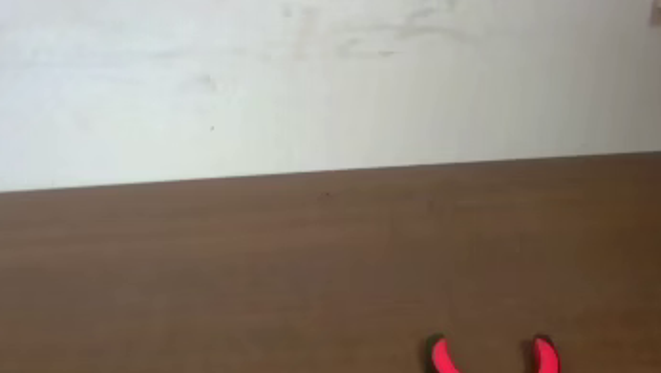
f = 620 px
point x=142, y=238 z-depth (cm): 52
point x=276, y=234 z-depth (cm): 52
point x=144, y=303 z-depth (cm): 44
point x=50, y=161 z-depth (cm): 62
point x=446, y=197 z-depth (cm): 57
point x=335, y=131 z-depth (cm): 62
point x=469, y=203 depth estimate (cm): 55
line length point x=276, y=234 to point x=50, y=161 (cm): 26
